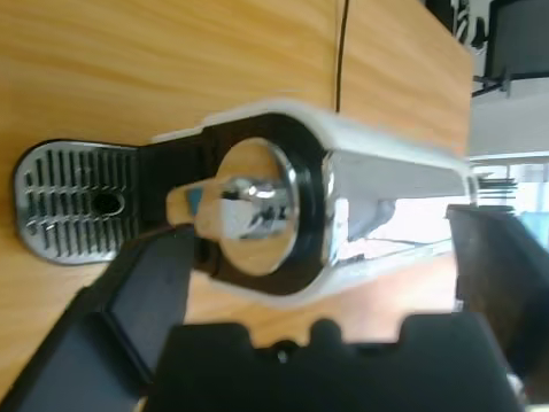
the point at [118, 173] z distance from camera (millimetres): 266
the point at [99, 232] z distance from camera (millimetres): 258
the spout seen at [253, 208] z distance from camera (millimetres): 151
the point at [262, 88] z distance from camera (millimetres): 392
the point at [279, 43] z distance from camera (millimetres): 406
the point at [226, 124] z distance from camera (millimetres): 197
